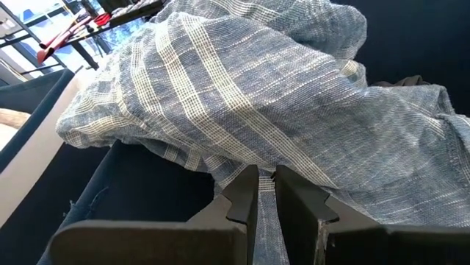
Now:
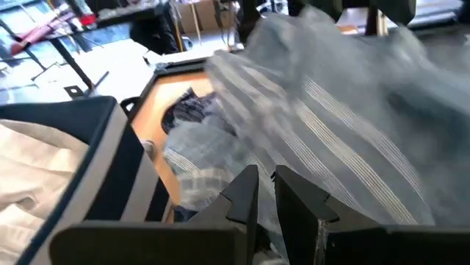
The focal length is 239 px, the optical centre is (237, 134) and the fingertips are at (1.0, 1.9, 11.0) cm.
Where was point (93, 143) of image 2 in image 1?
[35, 113]
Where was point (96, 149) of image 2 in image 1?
[42, 121]
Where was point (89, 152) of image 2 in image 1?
[27, 125]
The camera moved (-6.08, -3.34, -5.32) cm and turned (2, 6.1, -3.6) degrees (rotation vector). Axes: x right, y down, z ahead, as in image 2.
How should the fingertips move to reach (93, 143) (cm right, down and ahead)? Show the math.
Match in image 1: (35, 113)
Lens distortion: small
Without the rotation = (35, 113) rotated by (-2, -6.1, 3.6) degrees = (-11, 105)
Parallax in x = -11 - 93 = -104 px
Pixels from centre = -11 - 237 = -248 px
Depth = (focal length * move right - pixels from centre * move ahead) / parallax = (239 * (-6.08) - (-248) * (-5.32)) / (-104) = (-1453.12 - 1319.36) / (-104) = -2772.48 / (-104) = 26.7 cm
Right of the camera: about -16.3 cm
Down from the camera: about 1.0 cm
Offset = (right, down, depth) - fingertips = (-16.3, 1.0, 26.7) - (1.0, 1.9, 11.0) = (-17.3, -0.9, 15.7) cm
If I closed now, would that point be between the fingertips? no
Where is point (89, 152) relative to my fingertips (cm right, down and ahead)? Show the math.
Match in image 1: (27, 125)
Lens distortion: small
Without the rotation = (27, 125) rotated by (-2, -6.1, 3.6) degrees = (-22, 117)
Parallax in x = -22 - 89 = -111 px
Pixels from centre = -22 - 237 = -259 px
Depth = (focal length * move right - pixels from centre * move ahead) / parallax = (239 * (-6.08) - (-259) * (-5.32)) / (-111) = (-1453.12 - 1377.88) / (-111) = -2831 / (-111) = 25.5 cm
Right of the camera: about -16.0 cm
Down from the camera: about 2.0 cm
Offset = (right, down, depth) - fingertips = (-16.0, 2.0, 25.5) - (1.0, 1.9, 11.0) = (-17.0, 0.1, 14.5) cm
If I closed now, would that point be between the fingertips? no
